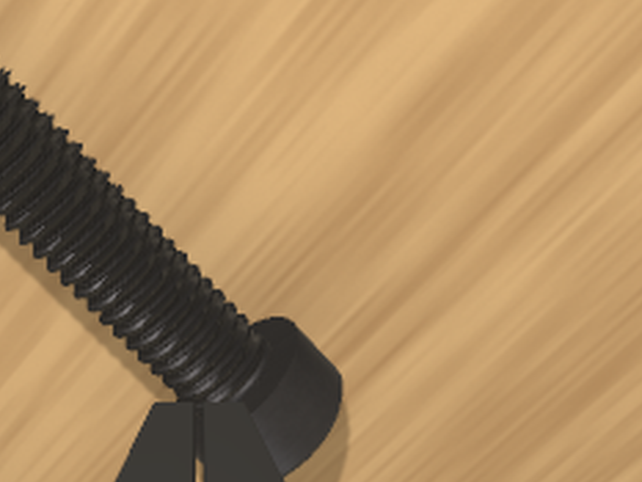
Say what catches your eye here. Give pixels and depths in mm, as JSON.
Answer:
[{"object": "bolt", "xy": [61, 199], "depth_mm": 182}]

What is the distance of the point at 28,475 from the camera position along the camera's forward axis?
0.232 metres

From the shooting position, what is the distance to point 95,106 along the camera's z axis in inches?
7.76

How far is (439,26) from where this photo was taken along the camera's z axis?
0.645ft

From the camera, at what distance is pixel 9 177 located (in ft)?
0.575

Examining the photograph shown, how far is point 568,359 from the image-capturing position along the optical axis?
23.0 cm
